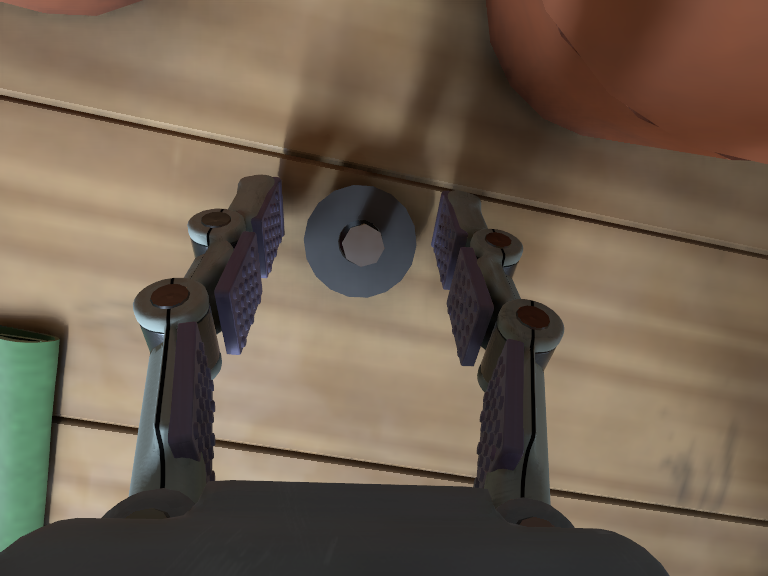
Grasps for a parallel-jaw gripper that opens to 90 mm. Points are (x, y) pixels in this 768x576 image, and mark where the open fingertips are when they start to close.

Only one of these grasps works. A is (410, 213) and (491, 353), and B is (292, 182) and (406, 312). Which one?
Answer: B

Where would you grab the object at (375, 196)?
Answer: [[319, 162], [394, 317]]

